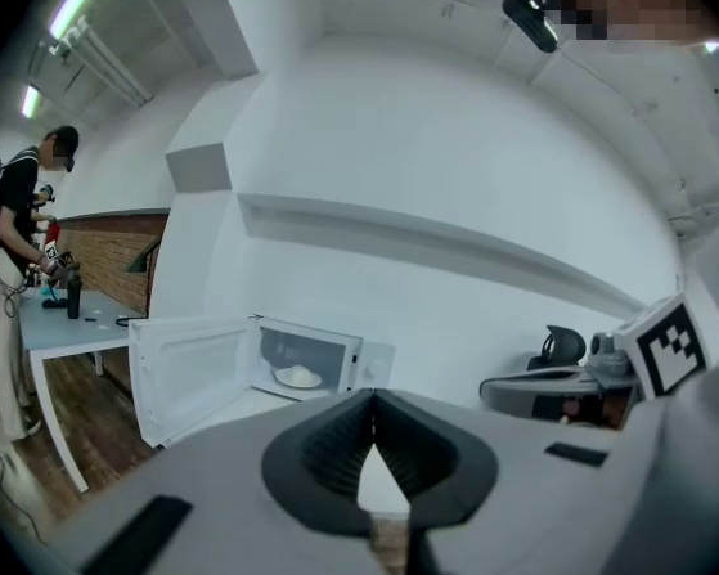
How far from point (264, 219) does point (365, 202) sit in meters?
0.538

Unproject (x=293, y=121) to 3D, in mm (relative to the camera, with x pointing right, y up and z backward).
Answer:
(-330, 801, -761)

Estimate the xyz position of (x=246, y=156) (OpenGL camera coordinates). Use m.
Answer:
(-0.523, 0.595, -0.733)

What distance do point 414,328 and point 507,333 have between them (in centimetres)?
48.9

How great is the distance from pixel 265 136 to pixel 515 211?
1202mm

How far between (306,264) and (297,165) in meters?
0.436

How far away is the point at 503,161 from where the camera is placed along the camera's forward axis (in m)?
0.682

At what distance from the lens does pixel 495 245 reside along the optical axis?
748 millimetres

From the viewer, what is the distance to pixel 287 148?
751 mm

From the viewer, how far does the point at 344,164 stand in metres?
0.727

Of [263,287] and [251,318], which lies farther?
[263,287]

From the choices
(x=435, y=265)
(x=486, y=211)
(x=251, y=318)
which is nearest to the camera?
(x=251, y=318)

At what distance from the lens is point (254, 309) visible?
874 mm

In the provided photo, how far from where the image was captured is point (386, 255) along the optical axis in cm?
85.8

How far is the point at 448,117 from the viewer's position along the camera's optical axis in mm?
712

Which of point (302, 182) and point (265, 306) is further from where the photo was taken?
point (265, 306)

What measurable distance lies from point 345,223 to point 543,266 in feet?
3.534

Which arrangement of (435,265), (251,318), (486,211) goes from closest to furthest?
1. (251,318)
2. (486,211)
3. (435,265)

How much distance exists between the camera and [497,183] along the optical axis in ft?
2.225

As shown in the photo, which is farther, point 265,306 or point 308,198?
point 265,306

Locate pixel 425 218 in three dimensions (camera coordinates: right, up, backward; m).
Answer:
(0.249, 0.270, -0.700)

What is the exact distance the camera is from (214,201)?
2.416 feet

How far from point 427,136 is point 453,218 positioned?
0.408 meters
